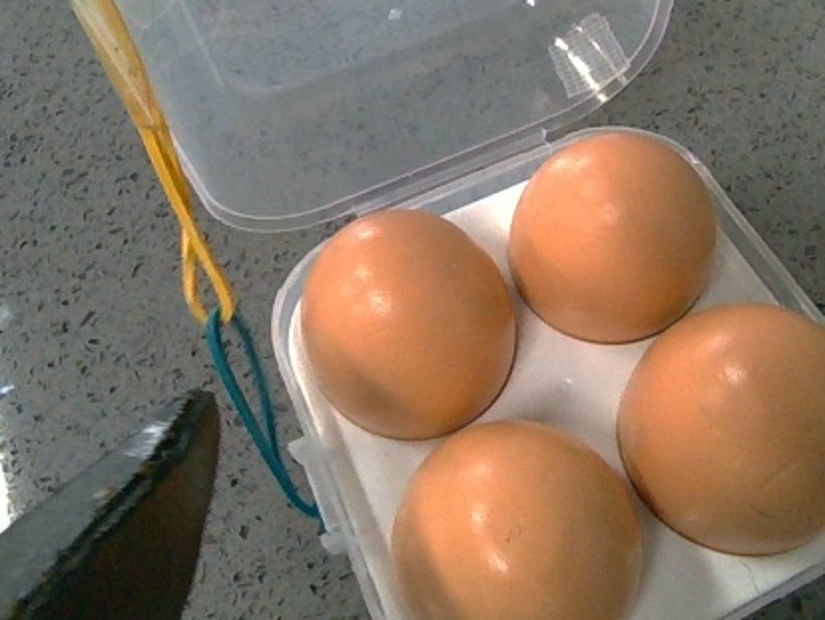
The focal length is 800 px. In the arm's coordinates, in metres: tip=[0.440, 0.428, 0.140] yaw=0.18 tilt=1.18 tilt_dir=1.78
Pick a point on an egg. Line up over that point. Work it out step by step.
Egg: pixel (517, 539)
Where the gripper would land: (516, 490)
Gap right in the picture ≈ 0.000 m
Gap up in the picture ≈ -0.007 m
Picture right, in the arm's axes = (cos(yaw), sin(yaw)) = (cos(0.18), sin(0.18)) = (0.984, 0.179)
Picture up, in the arm's axes = (-sin(yaw), cos(yaw)) = (-0.179, 0.984)
Move = gap right · picture right + gap up · picture up = 0.000 · (0.984, 0.179) + (-0.007) · (-0.179, 0.984) = (0.001, -0.007) m
Target = tip + move = (0.440, 0.428) + (0.001, -0.007) = (0.441, 0.421) m
Distance to move = √(0.001² + (-0.007)²) = 0.007 m
Lined up before moving (within 0.02 m)? 0.007 < 0.02, so yes
